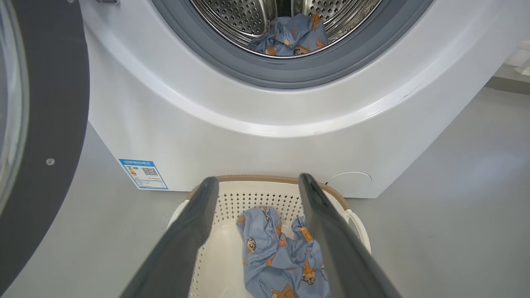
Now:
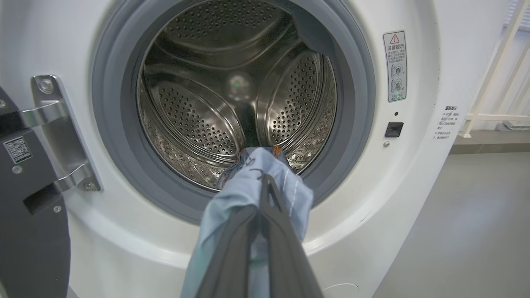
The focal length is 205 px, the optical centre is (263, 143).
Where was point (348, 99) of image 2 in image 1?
out of view
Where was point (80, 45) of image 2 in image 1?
out of view
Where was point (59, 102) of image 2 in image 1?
out of view
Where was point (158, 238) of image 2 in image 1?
[181, 80]
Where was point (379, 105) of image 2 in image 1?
out of view
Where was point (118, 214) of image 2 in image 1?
[137, 41]
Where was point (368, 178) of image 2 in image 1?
[434, 40]
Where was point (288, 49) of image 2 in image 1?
out of view
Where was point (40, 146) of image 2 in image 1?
out of view
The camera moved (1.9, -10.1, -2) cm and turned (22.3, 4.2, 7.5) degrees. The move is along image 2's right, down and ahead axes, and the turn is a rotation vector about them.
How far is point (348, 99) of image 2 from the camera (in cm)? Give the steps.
Same point in image 1: out of view, so can't triangulate
Depth by eye ≈ 26.7 cm
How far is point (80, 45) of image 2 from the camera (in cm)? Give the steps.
Same point in image 1: out of view, so can't triangulate
Depth by eye ≈ 18.5 cm
